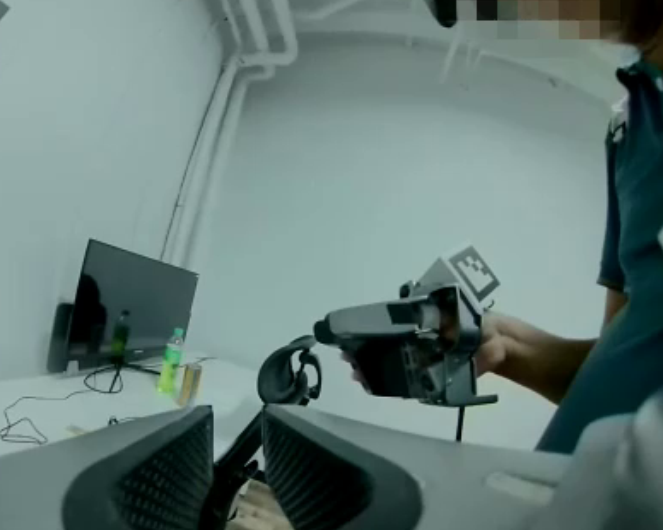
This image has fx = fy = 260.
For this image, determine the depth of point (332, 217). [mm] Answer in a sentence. The distance between the lens and point (332, 217) is 1518mm.
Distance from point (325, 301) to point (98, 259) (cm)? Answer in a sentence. Measured point to point, point (98, 259) and point (325, 301) are 111.4cm apart.
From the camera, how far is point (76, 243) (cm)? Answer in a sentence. The camera is separated from point (76, 243) by 60.2cm.
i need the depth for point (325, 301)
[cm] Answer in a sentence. Along the camera's viewing axis, point (325, 301) is 142.8cm out.
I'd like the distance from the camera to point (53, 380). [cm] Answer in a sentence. Seen from the camera, point (53, 380) lies at a depth of 42.8cm.
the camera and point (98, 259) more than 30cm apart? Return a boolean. True
